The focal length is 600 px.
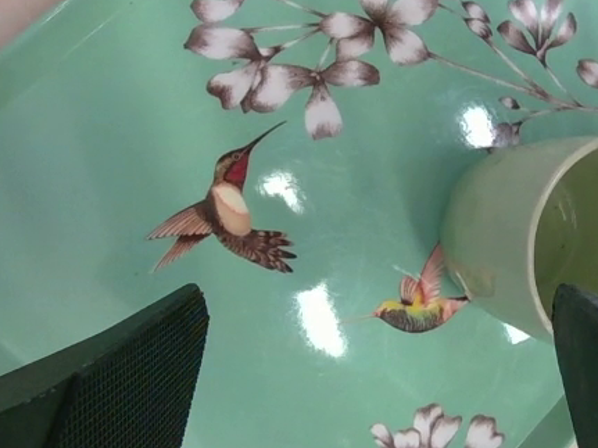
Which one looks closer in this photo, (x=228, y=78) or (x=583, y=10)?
(x=228, y=78)

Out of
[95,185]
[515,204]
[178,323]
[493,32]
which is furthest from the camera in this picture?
[493,32]

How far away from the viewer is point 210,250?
269mm

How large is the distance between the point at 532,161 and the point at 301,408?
153 millimetres

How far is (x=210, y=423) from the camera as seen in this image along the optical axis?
27.6 cm

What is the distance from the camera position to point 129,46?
0.258 metres

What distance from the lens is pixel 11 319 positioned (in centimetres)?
25.9

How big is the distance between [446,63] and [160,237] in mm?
154

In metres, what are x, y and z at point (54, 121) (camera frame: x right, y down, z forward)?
(-0.097, -0.041, 0.256)

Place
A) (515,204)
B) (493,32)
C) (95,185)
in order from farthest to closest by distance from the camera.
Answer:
(493,32) > (95,185) > (515,204)

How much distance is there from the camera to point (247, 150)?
269 millimetres

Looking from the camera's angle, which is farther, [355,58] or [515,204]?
[355,58]

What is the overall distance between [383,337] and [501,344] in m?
0.065

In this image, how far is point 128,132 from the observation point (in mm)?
261

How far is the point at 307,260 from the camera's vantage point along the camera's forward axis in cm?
27.7

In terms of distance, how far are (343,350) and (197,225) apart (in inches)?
3.49

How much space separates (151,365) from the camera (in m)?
0.117

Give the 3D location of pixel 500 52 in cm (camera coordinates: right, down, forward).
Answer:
(9.9, -8.5, 28.5)

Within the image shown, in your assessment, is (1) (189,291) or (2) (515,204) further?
(2) (515,204)

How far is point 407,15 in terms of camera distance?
0.276 meters

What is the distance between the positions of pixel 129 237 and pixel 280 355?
0.084 m

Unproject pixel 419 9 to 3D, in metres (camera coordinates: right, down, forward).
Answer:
(0.057, -0.101, 0.277)

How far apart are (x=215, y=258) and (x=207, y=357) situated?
0.044m
